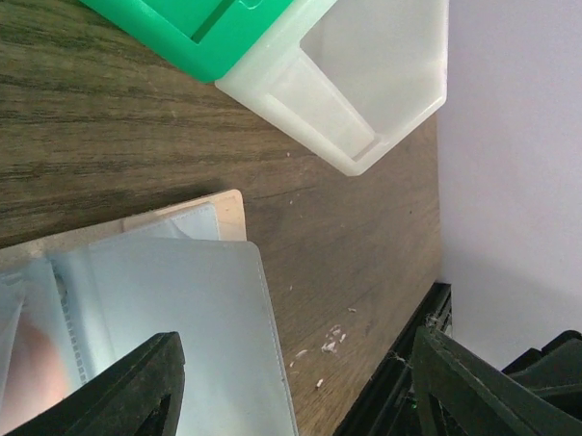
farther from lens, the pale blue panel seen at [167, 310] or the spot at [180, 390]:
the pale blue panel seen at [167, 310]
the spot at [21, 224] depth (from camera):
103 mm
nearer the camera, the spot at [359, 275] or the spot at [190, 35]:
the spot at [190, 35]
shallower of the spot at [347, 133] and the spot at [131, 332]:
the spot at [131, 332]
